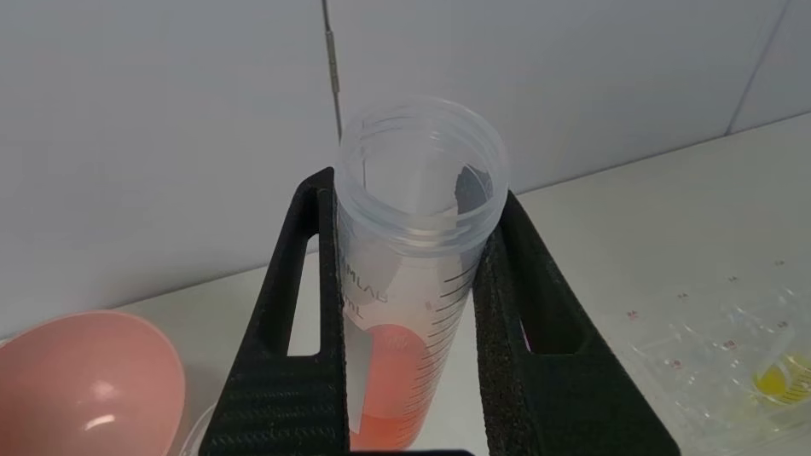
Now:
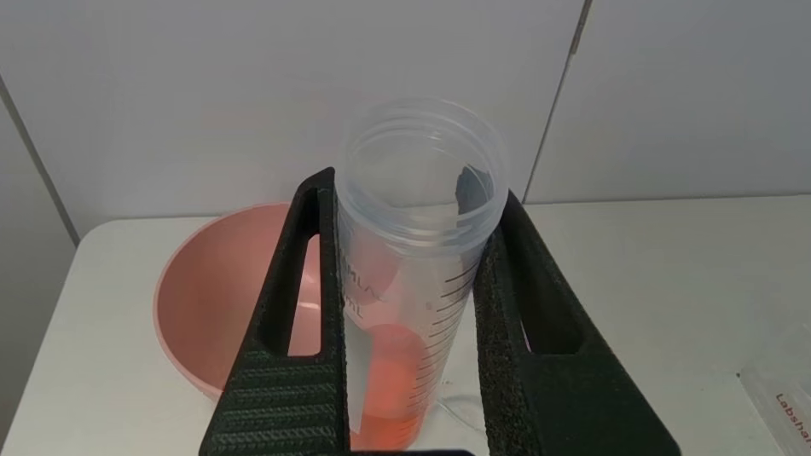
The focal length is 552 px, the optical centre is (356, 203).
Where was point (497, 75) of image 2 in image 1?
[269, 130]
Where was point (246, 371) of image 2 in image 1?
on the gripper
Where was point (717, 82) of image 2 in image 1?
[493, 87]
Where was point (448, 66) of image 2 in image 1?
[212, 133]
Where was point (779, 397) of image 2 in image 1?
hidden
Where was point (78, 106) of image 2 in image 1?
out of view
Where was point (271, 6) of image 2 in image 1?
out of view
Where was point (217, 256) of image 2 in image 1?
[4, 390]
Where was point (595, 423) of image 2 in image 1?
on the gripper
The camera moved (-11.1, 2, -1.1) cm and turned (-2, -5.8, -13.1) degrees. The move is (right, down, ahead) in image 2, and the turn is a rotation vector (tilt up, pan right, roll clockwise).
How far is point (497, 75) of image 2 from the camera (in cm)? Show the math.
Same point in image 1: (269, 130)
Lens distortion: small
Corrected for the turn = (269, 130) rotated by (2, 5.8, 13.1) degrees = (346, 100)
Shift in x = 346 - 497 = -151 px
Pixels from centre = 346 - 356 = -10 px
Depth = (focal length × move right - pixels from centre × move ahead) / shift = (552 × (-11.1) - (-10) × (-1.1)) / (-151) = (-6127.2 - 11) / (-151) = -6138.2 / (-151) = 40.7 cm
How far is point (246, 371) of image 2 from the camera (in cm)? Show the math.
Same point in image 1: it moves with the camera, so can't triangulate
Depth ≈ 7.7 cm
